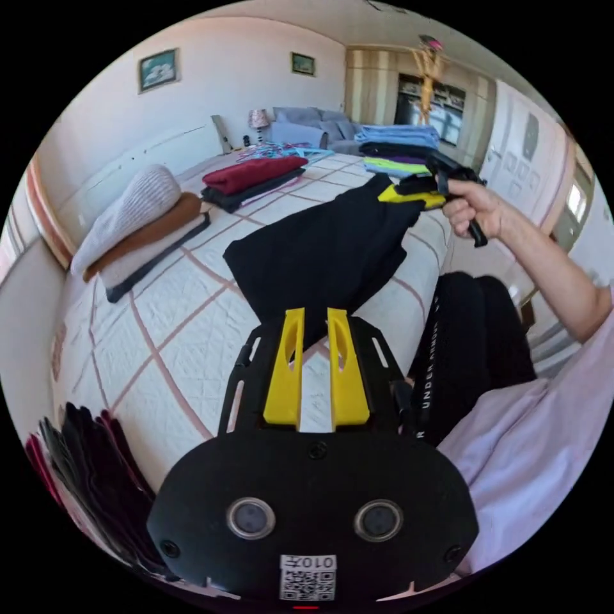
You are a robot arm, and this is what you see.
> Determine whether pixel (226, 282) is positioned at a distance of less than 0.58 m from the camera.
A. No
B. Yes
B
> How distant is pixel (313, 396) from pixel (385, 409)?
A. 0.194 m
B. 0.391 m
A
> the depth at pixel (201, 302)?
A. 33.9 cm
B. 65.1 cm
A
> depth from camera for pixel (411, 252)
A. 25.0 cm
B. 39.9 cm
B
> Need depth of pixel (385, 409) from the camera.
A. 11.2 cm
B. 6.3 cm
B
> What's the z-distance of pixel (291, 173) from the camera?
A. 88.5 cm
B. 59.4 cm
B
